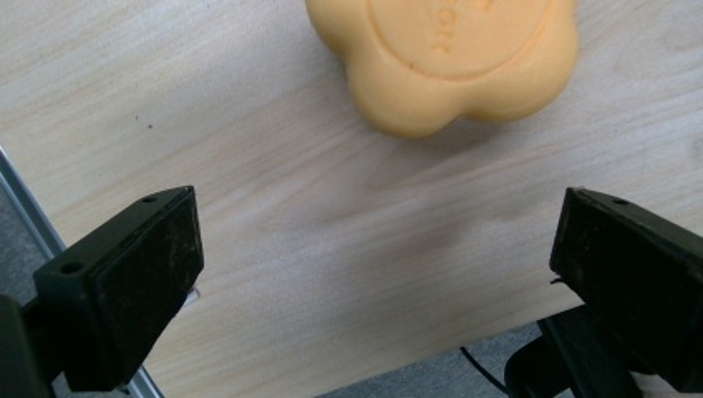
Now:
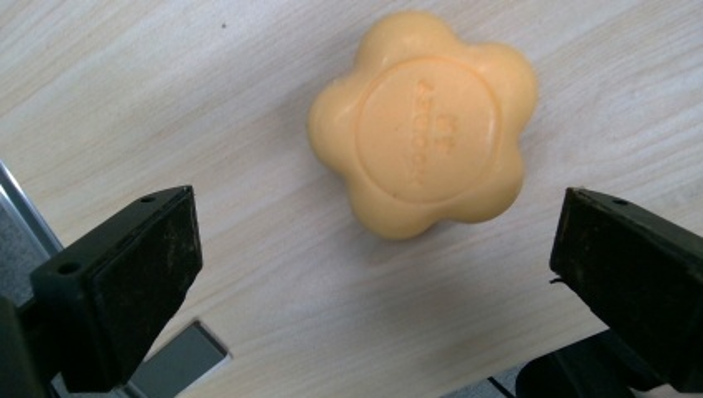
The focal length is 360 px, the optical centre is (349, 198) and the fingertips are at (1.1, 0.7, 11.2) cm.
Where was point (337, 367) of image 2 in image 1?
[321, 313]
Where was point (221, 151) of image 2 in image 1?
[199, 39]
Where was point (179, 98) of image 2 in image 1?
out of view
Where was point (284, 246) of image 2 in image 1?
[268, 161]
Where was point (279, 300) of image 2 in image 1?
[259, 229]
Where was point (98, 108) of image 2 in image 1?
out of view
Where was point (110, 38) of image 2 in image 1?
out of view
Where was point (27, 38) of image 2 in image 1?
out of view
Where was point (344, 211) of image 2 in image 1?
[342, 121]
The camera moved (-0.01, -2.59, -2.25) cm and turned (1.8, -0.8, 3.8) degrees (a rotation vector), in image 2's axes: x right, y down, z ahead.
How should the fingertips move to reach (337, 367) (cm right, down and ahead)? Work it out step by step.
Match in image 1: (321, 313)
Lens distortion: small
Corrected for the turn = (321, 313) rotated by (-1.8, 0.8, -3.8) degrees = (334, 327)
Parallax in y = 327 − 367 = -40 px
Pixels from centre = 327 − 198 = 129 px
Depth = (focal length × move down − pixels from centre × move ahead) ÷ parallax = (360 × (-2.59) − 129 × (-2.25)) ÷ (-40) = (-932.4 − (-290.25)) ÷ (-40) = -642.15 ÷ (-40) = 16.1 cm
Right of the camera = (x − centre x) × depth ÷ focal length = (337 − 349) × 16.1 ÷ 360 = -0.5 cm
Down from the camera = (y − centre y) × depth ÷ focal length = (367 − 198) × 16.1 ÷ 360 = 7.6 cm
Offset = (right, down, depth) − fingertips = (-0.5, 7.6, 16.1) − (1.1, 0.7, 11.2) = (-1.6, 6.9, 4.9) cm
Would the fingertips close on that exact spot? no
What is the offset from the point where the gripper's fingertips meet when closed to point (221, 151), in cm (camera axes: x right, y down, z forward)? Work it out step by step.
Match in image 1: (199, 39)
Lens distortion: small
Corrected for the turn = (199, 39) rotated by (-1.8, 0.8, -3.8) degrees = (197, 63)
Parallax in y = 63 − 151 = -88 px
Pixels from centre = 63 − 198 = -135 px
Depth = (focal length × move down − pixels from centre × move ahead) ÷ parallax = (360 × (-2.59) − (-135) × (-2.25)) ÷ (-88) = (-932.4 − 303.75) ÷ (-88) = -1236.15 ÷ (-88) = 14.0 cm
Right of the camera = (x − centre x) × depth ÷ focal length = (221 − 349) × 14.0 ÷ 360 = -5.0 cm
Down from the camera = (y − centre y) × depth ÷ focal length = (151 − 198) × 14.0 ÷ 360 = -1.8 cm
Offset = (right, down, depth) − fingertips = (-5.0, -1.8, 14.0) − (1.1, 0.7, 11.2) = (-6.1, -2.5, 2.8) cm
Would the fingertips close on that exact spot? no
